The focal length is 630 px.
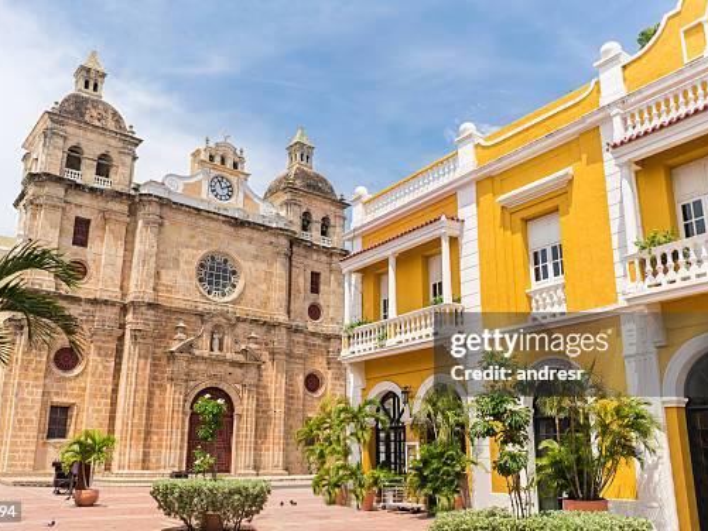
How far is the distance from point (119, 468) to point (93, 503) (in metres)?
8.54

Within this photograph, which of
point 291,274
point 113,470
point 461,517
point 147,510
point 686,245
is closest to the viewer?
point 461,517

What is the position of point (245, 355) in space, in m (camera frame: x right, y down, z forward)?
(-4.91, 4.05, 28.55)

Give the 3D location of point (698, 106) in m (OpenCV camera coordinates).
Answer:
(5.50, -2.54, 10.07)

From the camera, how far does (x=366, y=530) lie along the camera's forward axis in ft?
36.7

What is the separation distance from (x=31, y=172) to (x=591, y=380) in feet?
76.4

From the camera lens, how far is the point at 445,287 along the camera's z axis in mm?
14071

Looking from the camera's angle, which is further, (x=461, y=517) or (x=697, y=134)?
(x=697, y=134)

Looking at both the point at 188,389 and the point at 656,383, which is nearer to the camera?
the point at 656,383

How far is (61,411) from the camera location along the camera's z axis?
24.1 meters

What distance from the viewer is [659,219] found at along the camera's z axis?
1067 centimetres

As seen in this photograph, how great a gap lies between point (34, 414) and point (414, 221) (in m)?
16.3

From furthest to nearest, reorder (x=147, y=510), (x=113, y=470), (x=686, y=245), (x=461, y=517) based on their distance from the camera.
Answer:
(x=113, y=470) > (x=147, y=510) > (x=686, y=245) > (x=461, y=517)

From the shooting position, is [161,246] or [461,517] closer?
[461,517]

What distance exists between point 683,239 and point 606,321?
2002 mm

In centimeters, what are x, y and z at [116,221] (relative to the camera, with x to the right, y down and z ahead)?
(-1010, -189, 2691)

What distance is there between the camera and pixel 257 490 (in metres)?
10.3

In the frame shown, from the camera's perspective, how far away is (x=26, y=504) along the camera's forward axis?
1535 cm

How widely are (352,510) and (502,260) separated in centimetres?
672

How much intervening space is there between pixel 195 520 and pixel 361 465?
19.9 feet

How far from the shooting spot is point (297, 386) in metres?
30.3

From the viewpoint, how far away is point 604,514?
23.8ft

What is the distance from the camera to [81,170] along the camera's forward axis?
88.1ft
